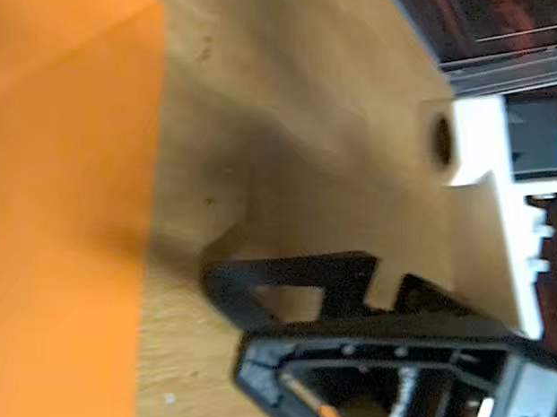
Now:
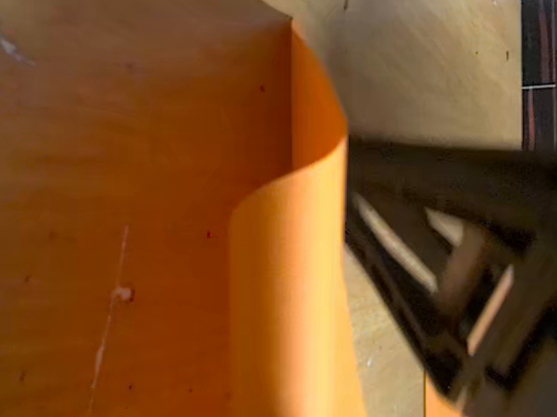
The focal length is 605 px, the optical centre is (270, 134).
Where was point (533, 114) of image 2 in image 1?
hidden
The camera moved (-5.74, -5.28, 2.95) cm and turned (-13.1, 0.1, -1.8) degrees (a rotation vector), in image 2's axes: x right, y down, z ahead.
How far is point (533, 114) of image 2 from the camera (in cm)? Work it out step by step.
In image 1: hidden, so can't triangulate
Depth ≈ 74.4 cm
